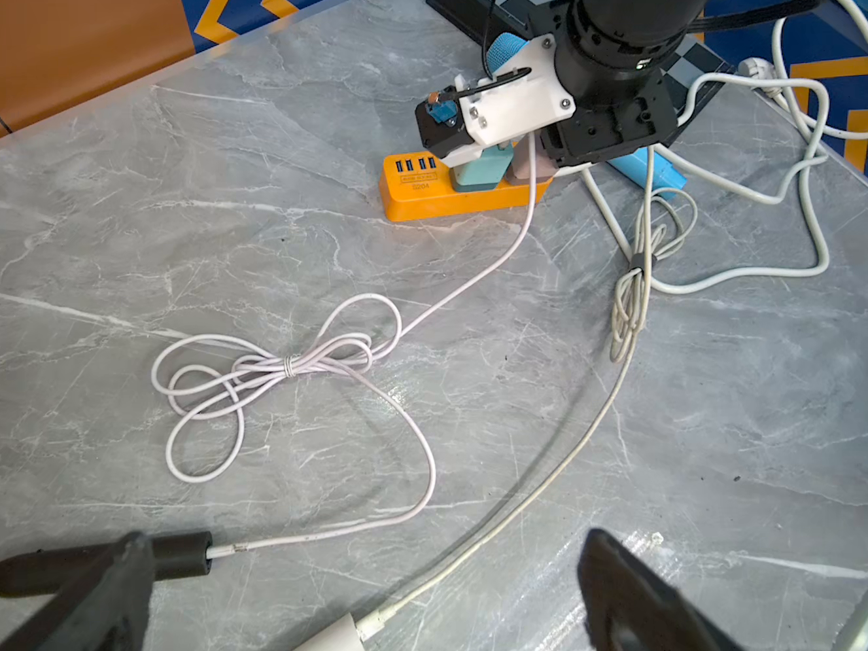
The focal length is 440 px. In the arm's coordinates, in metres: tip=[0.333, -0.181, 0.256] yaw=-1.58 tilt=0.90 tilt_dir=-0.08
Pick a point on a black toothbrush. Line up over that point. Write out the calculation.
Black toothbrush: pixel (36, 572)
Spot straight below the gripper: (339, 531)
Offset right in the picture ~ -0.188 m
Offset up in the picture ~ -0.021 m
Picture right, in the arm's axes = (cos(yaw), sin(yaw)) = (cos(-1.58), sin(-1.58)) = (-0.009, -1.000)
Picture up, in the arm's axes = (-sin(yaw), cos(yaw)) = (1.000, -0.009)
Move = offset right * picture right + offset up * picture up = -0.188 * (-0.009, -1.000) + (-0.021) * (1.000, -0.009) = (-0.019, 0.188) m
Goal = tip + move = (0.333, -0.181) + (-0.019, 0.188) = (0.314, 0.007) m
Distance to move = sqrt((-0.019)**2 + 0.188**2) = 0.189 m
Already lined up (within 0.02 m)? 0.189 >= 0.02, so no
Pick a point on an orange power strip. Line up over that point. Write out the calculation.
Orange power strip: pixel (419, 193)
Spot straight below the gripper: (339, 531)
Offset right in the picture ~ 0.065 m
Offset up in the picture ~ 0.256 m
Picture right, in the arm's axes = (cos(yaw), sin(yaw)) = (cos(-1.58), sin(-1.58)) = (-0.009, -1.000)
Picture up, in the arm's axes = (-sin(yaw), cos(yaw)) = (1.000, -0.009)
Move = offset right * picture right + offset up * picture up = 0.065 * (-0.009, -1.000) + 0.256 * (1.000, -0.009) = (0.255, -0.067) m
Goal = tip + move = (0.333, -0.181) + (0.255, -0.067) = (0.588, -0.248) m
Distance to move = sqrt(0.255**2 + (-0.067)**2) = 0.264 m
Already lined up (within 0.02 m)? 0.264 >= 0.02, so no
